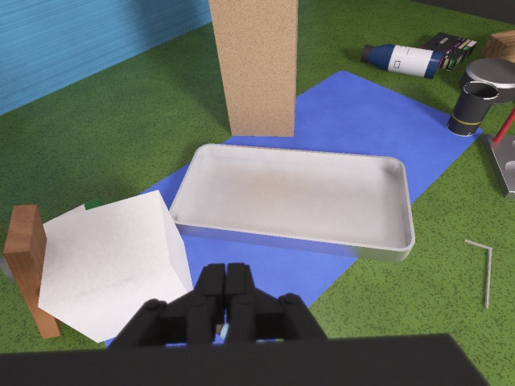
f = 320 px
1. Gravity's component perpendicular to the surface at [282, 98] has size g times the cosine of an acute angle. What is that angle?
around 90°
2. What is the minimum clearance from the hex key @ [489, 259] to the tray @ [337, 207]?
around 59 mm
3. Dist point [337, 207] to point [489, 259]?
around 162 mm
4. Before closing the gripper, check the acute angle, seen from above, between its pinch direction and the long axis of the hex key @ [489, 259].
around 61°
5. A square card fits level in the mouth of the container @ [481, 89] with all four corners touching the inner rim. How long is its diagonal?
around 39 mm
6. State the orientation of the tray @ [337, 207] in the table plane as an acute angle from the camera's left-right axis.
around 11°
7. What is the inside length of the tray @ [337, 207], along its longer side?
around 265 mm
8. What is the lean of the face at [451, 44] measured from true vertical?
around 90°
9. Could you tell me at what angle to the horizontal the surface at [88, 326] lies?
around 90°
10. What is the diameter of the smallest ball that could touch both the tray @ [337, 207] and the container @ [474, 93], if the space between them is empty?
around 125 mm
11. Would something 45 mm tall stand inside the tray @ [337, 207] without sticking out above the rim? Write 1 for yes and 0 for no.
0
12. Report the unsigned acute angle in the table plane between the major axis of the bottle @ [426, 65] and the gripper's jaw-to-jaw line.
around 31°
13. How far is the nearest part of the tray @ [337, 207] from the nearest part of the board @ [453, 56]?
around 286 mm
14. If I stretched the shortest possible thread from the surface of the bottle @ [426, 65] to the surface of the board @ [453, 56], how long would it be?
around 18 mm
